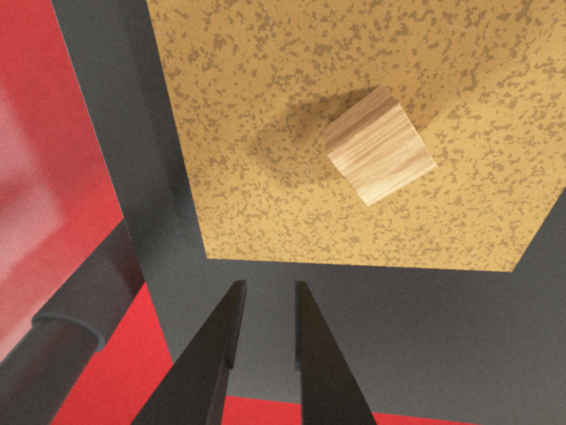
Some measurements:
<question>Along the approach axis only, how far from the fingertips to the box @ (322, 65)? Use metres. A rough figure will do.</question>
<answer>Roughly 0.08 m.</answer>
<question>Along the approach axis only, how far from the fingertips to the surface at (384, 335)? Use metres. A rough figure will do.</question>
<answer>Roughly 0.11 m.</answer>
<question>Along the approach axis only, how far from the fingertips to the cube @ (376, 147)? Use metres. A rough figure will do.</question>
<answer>Roughly 0.04 m.</answer>
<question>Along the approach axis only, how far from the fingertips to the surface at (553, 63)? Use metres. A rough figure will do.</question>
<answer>Roughly 0.08 m.</answer>
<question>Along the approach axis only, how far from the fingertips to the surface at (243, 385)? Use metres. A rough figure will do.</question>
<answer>Roughly 0.12 m.</answer>
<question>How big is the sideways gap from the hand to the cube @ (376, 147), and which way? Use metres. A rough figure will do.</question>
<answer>It comes to 0.05 m to the right.</answer>
